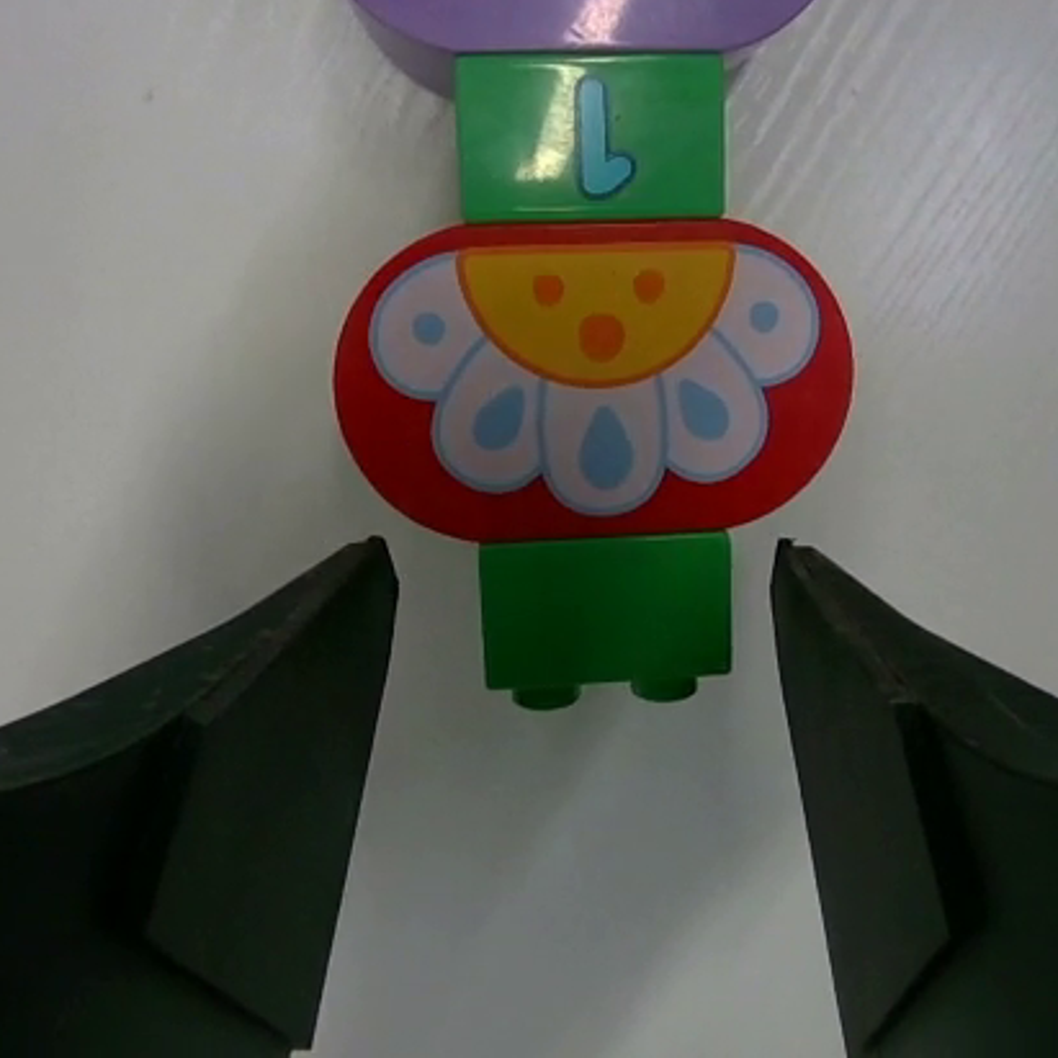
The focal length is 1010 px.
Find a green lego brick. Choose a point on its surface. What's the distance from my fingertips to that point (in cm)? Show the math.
Where the fingertips would meet: at (578, 567), depth ≈ 14.9 cm
Green lego brick: at (572, 137), depth ≈ 11.7 cm
Ahead = object depth - fingertip depth = 11.7 - 14.9 = -3.2 cm
Right of the fingertips ≈ 0.1 cm
Down from the fingertips ≈ -5.4 cm
Distance = √(ahead² + right² + down²) = √((-3.2)² + 0.1² + (-5.4)²) = 6.3 cm
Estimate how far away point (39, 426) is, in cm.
15.7
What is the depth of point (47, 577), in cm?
16.4
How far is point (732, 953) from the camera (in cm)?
19.9
